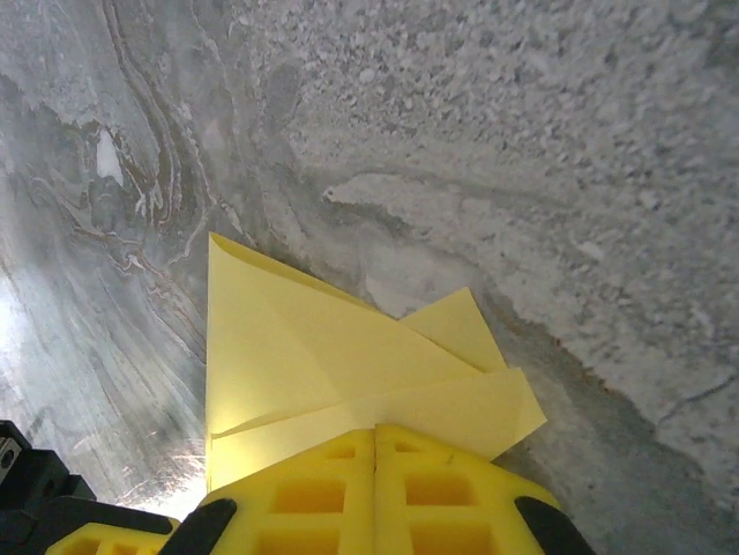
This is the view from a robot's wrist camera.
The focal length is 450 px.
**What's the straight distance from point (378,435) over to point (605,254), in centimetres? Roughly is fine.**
5 centimetres

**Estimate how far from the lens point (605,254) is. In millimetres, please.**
61 millimetres

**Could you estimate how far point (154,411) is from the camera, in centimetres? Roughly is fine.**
18 centimetres

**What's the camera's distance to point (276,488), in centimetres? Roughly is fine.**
7 centimetres

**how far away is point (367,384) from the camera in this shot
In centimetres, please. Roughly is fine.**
9 centimetres

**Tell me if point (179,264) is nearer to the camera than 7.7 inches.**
Yes

